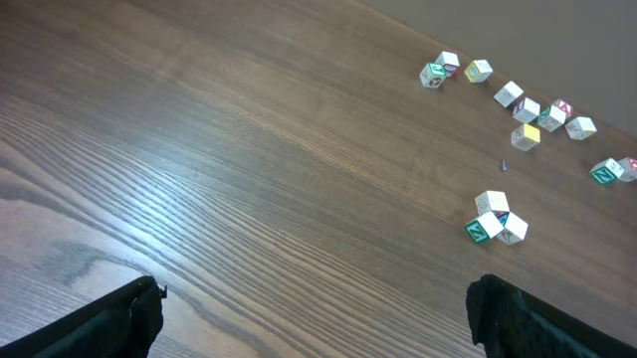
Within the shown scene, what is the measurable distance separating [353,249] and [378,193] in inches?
3.53

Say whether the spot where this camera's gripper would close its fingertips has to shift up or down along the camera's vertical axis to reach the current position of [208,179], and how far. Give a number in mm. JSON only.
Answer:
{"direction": "up", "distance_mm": 34}

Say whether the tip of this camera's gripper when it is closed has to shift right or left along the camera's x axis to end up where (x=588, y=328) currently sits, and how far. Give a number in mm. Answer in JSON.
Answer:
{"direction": "right", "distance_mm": 54}

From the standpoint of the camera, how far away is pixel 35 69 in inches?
16.46

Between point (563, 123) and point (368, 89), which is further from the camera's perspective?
point (563, 123)

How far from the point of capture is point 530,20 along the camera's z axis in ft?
1.851

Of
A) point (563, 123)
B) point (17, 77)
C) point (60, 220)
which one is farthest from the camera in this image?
point (563, 123)

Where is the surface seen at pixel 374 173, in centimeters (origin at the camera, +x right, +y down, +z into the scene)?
(7.8, -0.9, 46.0)

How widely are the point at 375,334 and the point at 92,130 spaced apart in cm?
41.9

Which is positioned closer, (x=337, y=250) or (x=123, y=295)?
(x=123, y=295)

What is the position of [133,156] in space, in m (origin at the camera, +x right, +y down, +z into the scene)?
(-0.228, -0.028, 0.394)

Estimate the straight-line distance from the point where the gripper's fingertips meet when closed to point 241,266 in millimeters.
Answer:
290

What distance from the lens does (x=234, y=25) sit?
53.3 centimetres

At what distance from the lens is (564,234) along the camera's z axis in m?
0.486

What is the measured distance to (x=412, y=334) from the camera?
37.0cm

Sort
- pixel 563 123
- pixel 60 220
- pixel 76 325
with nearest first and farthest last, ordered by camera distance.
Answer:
pixel 76 325
pixel 60 220
pixel 563 123

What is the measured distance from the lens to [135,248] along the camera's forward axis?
0.348 m

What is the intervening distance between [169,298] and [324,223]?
192 millimetres

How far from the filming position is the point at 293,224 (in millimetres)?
399

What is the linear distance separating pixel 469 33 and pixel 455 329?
535mm

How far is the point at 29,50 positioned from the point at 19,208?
0.233 m

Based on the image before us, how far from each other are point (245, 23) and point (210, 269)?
1.341 feet

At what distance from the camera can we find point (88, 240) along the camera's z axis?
34.1cm

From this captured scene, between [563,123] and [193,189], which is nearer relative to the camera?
[193,189]

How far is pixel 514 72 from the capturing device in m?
0.643

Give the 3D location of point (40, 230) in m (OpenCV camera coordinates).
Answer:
(-0.293, 0.053, 0.335)

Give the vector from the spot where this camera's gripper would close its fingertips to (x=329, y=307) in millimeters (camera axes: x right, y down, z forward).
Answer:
(12, 111, 269)
